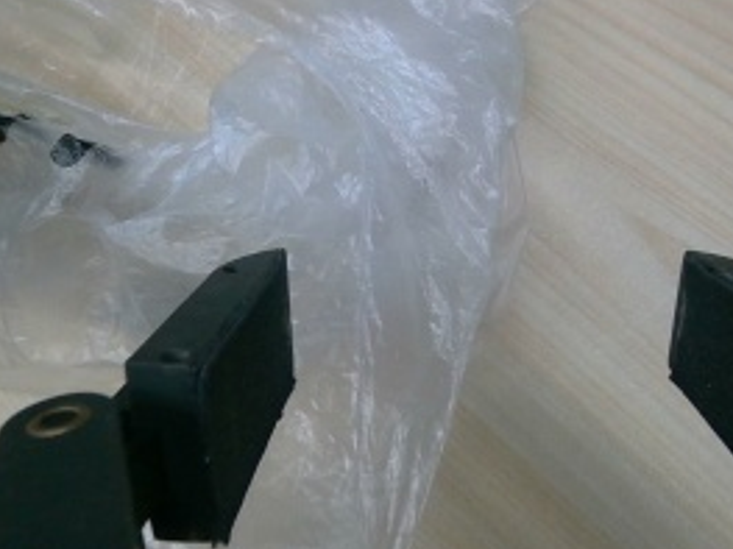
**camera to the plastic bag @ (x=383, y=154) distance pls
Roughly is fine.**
Looks like 18 centimetres.

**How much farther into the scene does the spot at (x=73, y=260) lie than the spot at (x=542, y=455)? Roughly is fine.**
Around 4 centimetres deeper.

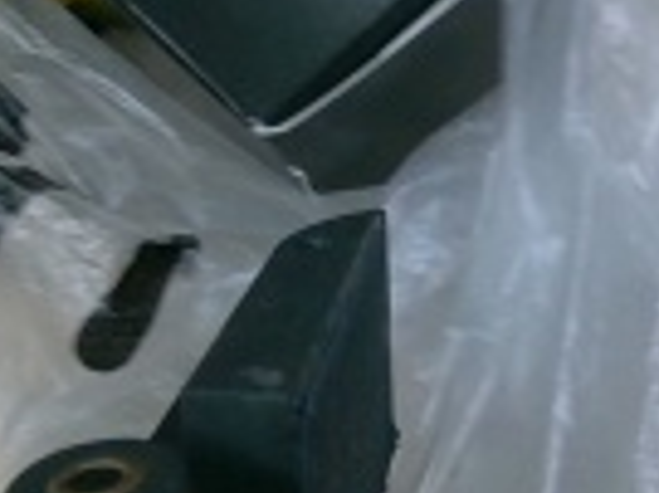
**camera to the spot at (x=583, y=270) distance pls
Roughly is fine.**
Looks like 15 centimetres.

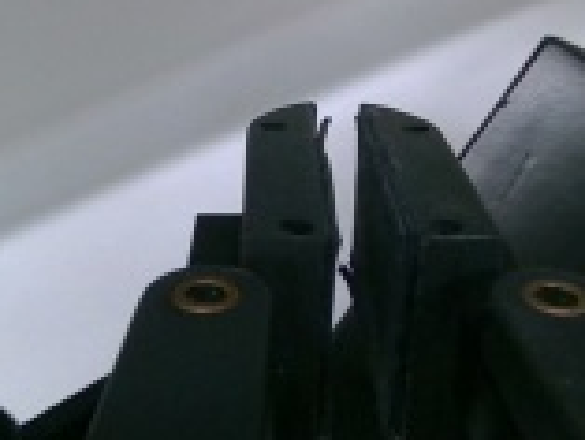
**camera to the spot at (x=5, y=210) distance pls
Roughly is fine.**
Looks like 20 centimetres.

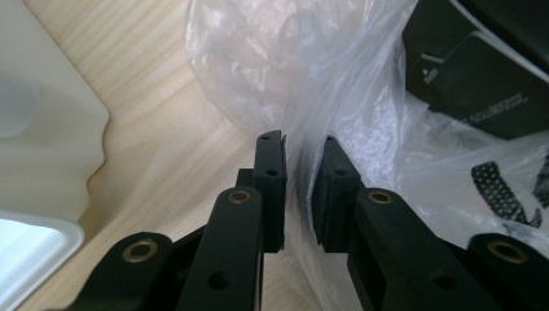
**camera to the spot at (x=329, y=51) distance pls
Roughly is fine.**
Looks like 11 centimetres.

